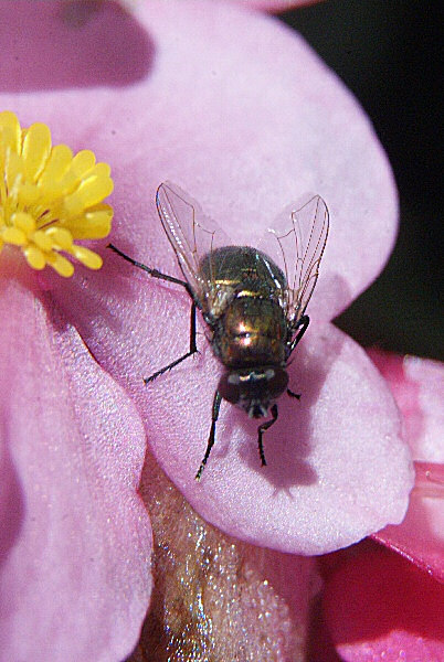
Which lies at the greater depth: the pink petal seen at (302, 450) or the surface at (380, 104)?
The surface at (380, 104).

Which lies at the greater depth: the surface at (76, 179) or the surface at (397, 322)?
The surface at (397, 322).

I'd like to know the distance between the surface at (423, 520) and the pink petal seen at (302, 450).
Around 0.7 centimeters.

How far is the fly from where the picture was taken?
Around 6.0 centimeters.

How far away does the surface at (423, 520) sit from the point where this was shot?
Around 6.1 centimeters.

dist the fly seen at (244, 300) to the surface at (380, 104)?
Around 2.7 centimeters.

Determine the distance from the surface at (397, 322) to the surface at (76, 179).
Around 2.7 centimeters.

